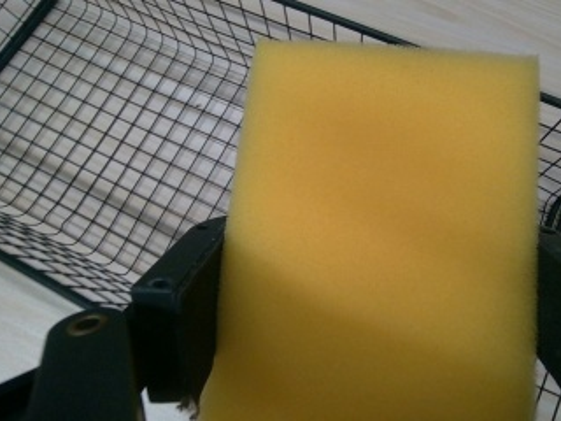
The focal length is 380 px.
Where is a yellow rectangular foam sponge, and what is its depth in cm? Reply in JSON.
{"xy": [376, 302], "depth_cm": 7.9}
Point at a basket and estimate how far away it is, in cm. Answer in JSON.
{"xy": [102, 81], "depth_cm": 25.0}
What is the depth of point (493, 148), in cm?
8.2
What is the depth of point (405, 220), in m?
0.081
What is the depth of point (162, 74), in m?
0.247
